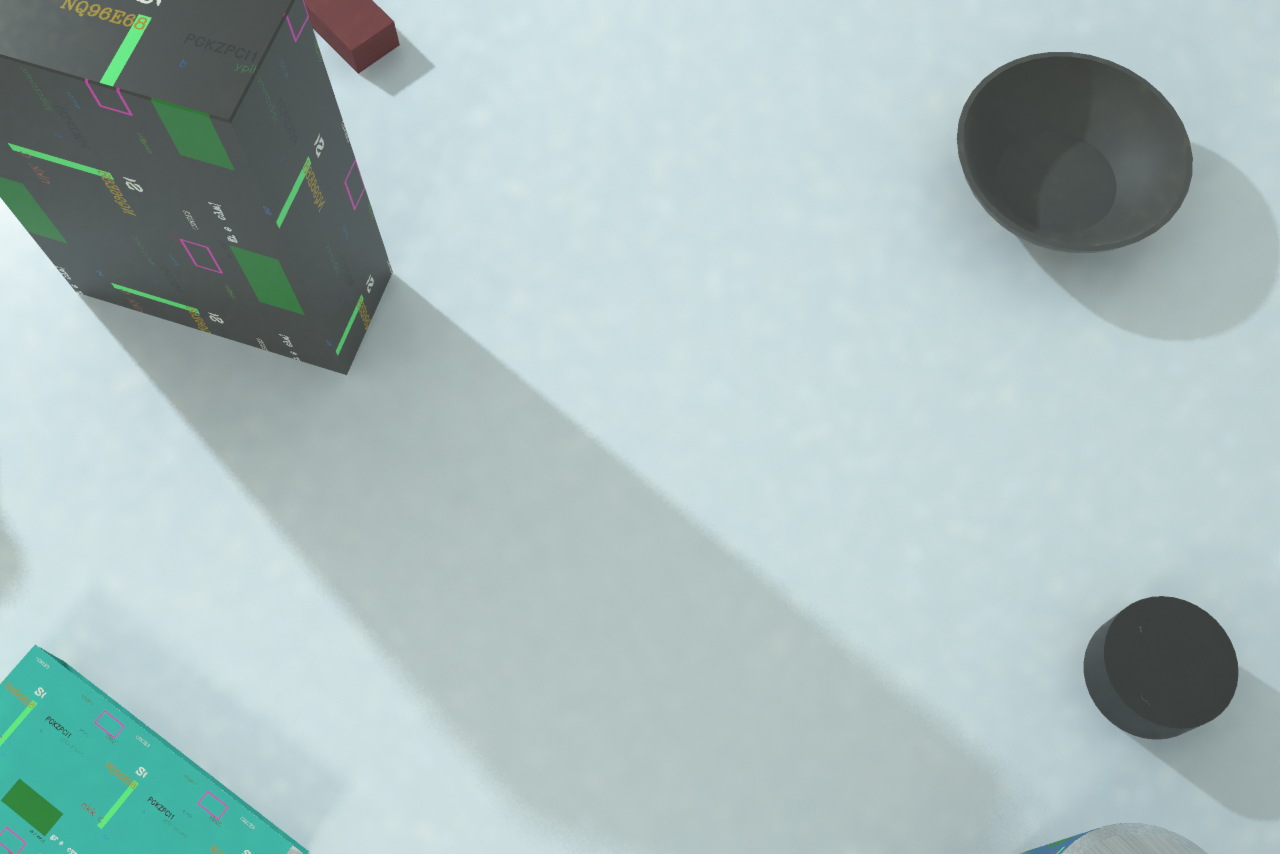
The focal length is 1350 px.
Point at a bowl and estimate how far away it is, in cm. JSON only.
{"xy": [1074, 152], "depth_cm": 70.6}
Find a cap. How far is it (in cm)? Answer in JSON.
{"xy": [1161, 668], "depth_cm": 57.9}
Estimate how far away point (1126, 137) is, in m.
0.70
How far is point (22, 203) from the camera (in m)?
0.59
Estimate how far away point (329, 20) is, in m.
0.71
